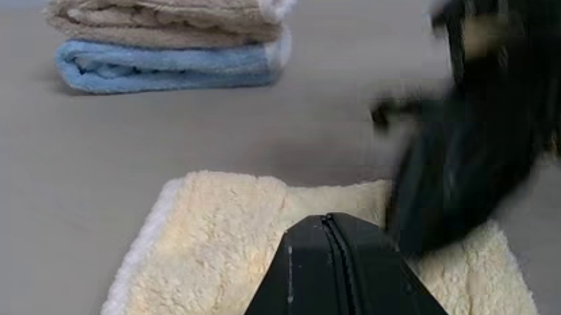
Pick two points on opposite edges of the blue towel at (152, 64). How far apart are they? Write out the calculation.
Physical span ≈ 14.9 cm
Edge pixels: (58, 69), (287, 57)
Apparent span = sqrt((287 - 58)^2 + (69 - 57)^2) = 229 px
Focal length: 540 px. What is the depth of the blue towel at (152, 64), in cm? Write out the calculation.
Distance = focal length * physical span / apparent span = 540 * 14.9 / 229 = 35.1 cm
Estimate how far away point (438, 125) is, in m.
0.153
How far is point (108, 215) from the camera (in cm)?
23.4
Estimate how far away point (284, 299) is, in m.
0.069
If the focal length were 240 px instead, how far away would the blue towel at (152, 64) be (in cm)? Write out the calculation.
Distance = focal length * physical span / apparent span = 240 * 14.9 / 229 = 15.6 cm
